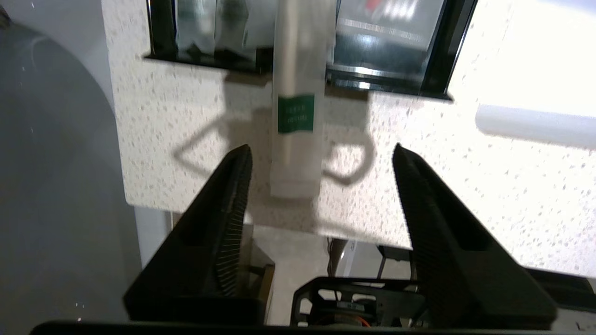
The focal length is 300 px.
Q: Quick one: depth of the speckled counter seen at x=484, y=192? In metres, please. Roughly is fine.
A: 0.28 m.
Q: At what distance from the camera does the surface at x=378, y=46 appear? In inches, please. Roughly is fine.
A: 9 in.
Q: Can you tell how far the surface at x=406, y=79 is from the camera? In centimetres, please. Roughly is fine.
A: 23 cm.
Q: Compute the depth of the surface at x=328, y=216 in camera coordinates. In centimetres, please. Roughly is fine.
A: 30 cm.
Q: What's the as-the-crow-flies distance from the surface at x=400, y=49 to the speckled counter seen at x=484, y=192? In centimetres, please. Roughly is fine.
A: 16 cm.
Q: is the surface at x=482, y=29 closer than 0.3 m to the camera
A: Yes.
